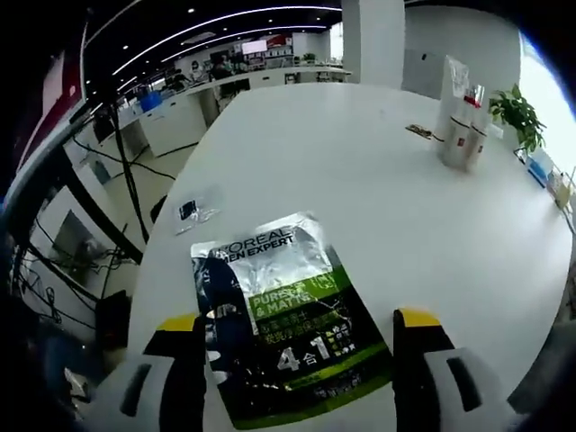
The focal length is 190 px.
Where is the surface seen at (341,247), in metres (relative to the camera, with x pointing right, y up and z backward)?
(0.036, -0.015, -0.147)

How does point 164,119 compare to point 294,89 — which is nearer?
point 294,89

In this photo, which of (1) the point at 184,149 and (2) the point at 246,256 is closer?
(2) the point at 246,256

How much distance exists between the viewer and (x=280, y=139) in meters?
0.273

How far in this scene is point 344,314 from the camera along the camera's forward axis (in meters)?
0.111

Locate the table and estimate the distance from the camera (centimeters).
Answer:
(378,207), 17.2 centimeters

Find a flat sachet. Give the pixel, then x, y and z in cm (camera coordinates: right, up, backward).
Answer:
(280, 315), at (-1.0, -5.6, -11.2)

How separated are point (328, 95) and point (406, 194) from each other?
0.487m

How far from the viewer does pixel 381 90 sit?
63.5 cm

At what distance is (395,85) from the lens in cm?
189.7

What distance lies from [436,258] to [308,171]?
16.4 cm

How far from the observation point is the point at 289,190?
193 mm

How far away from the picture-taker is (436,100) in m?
0.720

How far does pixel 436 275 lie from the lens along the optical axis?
4.79 inches

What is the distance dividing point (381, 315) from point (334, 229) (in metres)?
0.079

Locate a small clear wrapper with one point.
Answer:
(196,213)

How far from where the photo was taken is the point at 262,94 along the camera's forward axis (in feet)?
1.804

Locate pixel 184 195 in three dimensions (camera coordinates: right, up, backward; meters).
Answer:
(-0.135, 0.038, -0.199)

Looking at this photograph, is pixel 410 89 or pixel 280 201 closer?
pixel 280 201

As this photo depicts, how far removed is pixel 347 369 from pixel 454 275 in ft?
0.390
